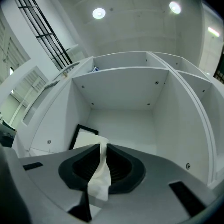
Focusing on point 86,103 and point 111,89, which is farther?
point 86,103

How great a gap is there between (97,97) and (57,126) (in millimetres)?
230

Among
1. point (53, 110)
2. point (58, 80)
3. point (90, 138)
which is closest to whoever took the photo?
point (90, 138)

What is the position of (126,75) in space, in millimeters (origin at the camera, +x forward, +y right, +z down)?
(221, 54, -133)

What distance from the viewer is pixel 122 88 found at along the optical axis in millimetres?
272

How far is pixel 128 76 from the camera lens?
0.734 feet

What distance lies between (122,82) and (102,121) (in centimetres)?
23.2

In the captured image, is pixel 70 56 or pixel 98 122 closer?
pixel 98 122

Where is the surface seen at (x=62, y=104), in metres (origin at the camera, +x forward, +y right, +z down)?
(0.214, -0.189, -0.028)

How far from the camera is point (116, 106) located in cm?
37.8

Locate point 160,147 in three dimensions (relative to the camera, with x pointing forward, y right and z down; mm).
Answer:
(227, 202, 143)

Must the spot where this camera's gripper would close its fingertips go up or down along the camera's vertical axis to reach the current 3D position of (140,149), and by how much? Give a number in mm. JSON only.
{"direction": "down", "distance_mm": 110}

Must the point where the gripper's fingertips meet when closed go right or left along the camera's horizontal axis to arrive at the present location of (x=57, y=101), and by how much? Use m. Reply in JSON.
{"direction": "left", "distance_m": 0.173}

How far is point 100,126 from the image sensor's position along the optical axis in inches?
13.98

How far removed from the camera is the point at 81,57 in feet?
7.600

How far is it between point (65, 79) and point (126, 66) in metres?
0.428

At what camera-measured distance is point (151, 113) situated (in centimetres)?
34.7

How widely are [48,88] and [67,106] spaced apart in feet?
0.571

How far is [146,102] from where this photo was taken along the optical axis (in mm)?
318

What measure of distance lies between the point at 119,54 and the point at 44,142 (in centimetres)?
61.9

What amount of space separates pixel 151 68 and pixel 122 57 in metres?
0.324

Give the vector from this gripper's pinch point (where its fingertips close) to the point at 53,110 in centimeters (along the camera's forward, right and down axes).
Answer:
(7.1, -17.7, -5.8)

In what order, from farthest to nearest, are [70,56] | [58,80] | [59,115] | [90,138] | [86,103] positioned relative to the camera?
[70,56]
[86,103]
[58,80]
[59,115]
[90,138]

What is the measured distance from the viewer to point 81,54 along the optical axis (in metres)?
2.214

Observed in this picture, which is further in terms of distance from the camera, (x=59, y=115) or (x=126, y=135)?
(x=126, y=135)

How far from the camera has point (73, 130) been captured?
0.276 m

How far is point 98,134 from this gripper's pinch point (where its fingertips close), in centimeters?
24.1
